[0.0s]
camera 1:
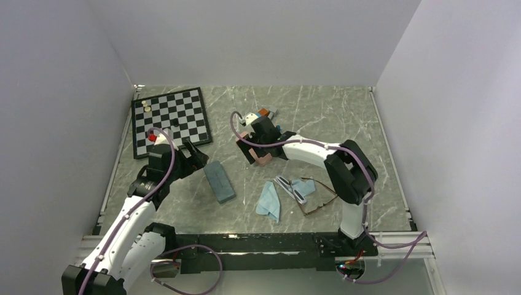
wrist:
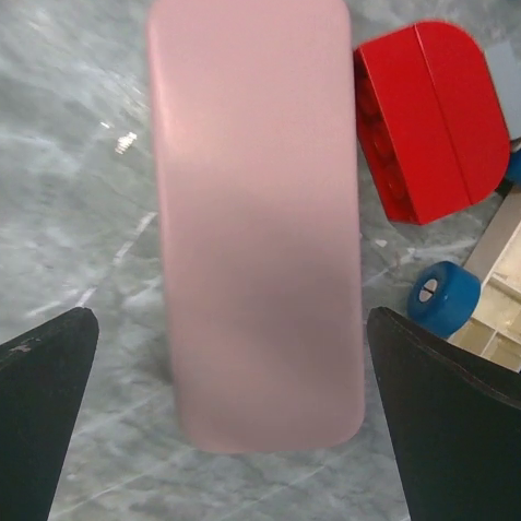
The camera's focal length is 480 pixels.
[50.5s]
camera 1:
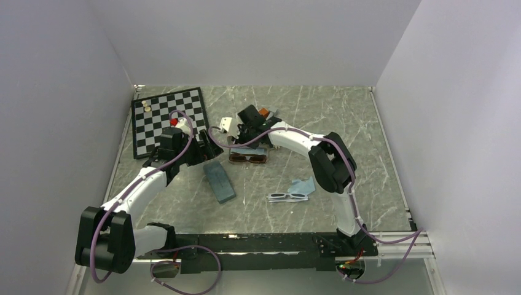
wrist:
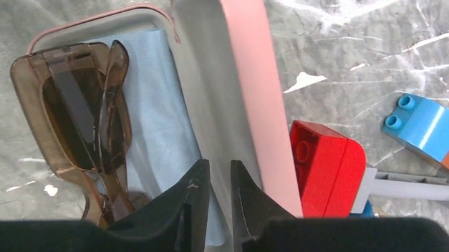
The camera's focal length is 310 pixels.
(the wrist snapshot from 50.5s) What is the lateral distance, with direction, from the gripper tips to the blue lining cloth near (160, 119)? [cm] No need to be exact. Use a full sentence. Laterally, the blue lining cloth near (160, 119) lies away from the gripper tips by 3 cm left.
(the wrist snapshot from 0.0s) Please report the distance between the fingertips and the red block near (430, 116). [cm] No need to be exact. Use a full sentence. The straight-line distance between the gripper tips and the red block near (430, 116) is 9 cm.
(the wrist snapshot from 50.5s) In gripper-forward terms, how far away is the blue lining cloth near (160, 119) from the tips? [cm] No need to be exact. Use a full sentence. Counting only the direction the gripper points, the blue lining cloth near (160, 119) is ahead of the jaw tips by 3 cm.
